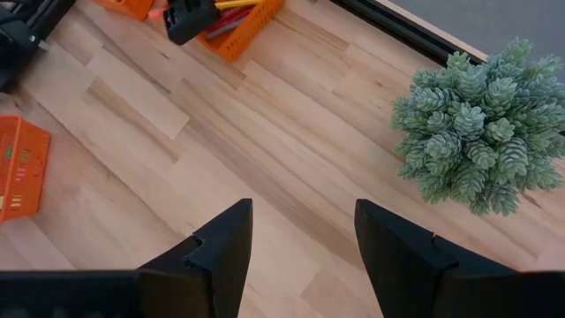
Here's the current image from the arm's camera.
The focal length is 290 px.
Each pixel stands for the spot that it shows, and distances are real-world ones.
The distance from the point at (500,259) to the point at (423,112) is 20.7 cm.
The distance from the point at (201,235) to the point at (209,29) is 40.3 cm.
The distance from the point at (235,182) to the point at (57,255) is 28.9 cm.
The distance between the camera and the point at (57,255) comes out to 41.6 cm.
Of the point at (209,29) and the point at (500,259), the lower depth value goes to the point at (500,259).
Seen from the camera, the point at (235,182) lies at a depth of 38.7 cm.
The camera is separated from the point at (201,235) by 7.4 cm.
